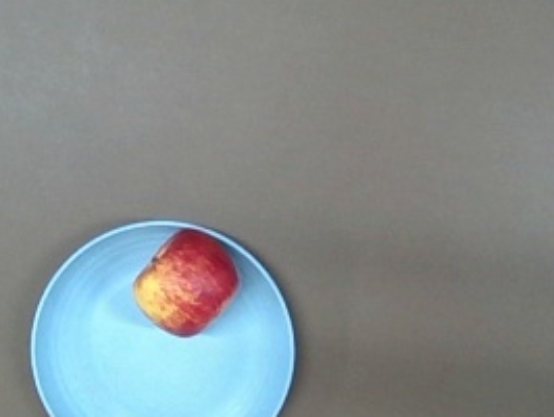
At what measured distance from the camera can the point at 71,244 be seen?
62.3cm

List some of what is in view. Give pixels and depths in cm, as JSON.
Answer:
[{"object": "apple", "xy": [186, 282], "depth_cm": 55.1}]

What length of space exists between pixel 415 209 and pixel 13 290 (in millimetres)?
319

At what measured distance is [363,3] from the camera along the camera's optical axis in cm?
62.1

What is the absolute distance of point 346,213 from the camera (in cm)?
63.0

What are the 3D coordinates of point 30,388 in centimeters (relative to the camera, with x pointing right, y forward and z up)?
(-19.6, 62.8, -14.3)

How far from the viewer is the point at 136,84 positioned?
24.34 inches

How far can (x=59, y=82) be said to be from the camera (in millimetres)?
616

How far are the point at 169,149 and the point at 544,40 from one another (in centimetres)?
29.9

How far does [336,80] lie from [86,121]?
193 millimetres

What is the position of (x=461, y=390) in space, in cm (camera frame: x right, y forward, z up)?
(14.8, 64.1, -14.7)

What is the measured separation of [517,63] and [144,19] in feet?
0.937

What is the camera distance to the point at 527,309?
64.0cm

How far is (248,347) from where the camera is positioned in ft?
2.042

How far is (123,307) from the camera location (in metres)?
0.622
